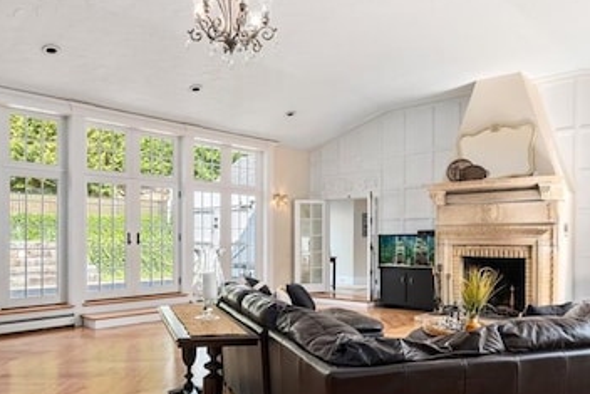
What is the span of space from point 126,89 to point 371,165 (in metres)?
4.42

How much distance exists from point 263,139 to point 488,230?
4290 millimetres

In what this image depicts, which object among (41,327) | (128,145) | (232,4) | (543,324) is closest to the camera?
(543,324)

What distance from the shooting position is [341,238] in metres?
11.4

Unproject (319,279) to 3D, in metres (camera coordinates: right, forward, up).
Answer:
(0.47, 10.26, -1.61)

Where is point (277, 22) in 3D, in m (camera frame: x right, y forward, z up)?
(-0.18, 5.79, 1.81)

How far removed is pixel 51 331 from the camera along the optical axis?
6699 millimetres

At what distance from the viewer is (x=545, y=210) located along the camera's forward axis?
676cm

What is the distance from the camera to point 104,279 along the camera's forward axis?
7662 millimetres

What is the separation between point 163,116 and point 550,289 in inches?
234

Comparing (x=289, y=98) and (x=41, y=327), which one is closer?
(x=41, y=327)

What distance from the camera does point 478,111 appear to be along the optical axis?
7601mm

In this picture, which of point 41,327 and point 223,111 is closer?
point 41,327

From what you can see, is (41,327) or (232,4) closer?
(232,4)

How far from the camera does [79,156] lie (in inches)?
290

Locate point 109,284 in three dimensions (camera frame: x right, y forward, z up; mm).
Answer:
(-2696, 7717, -1281)

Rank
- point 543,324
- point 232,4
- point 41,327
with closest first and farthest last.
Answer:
point 543,324, point 232,4, point 41,327

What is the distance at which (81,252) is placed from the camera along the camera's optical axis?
23.8 ft

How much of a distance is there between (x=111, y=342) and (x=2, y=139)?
9.73 ft

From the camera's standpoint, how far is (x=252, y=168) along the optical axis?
32.3ft

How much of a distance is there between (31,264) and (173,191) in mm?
2395

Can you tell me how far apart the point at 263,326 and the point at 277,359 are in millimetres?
265

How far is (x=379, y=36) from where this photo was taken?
6.10 m
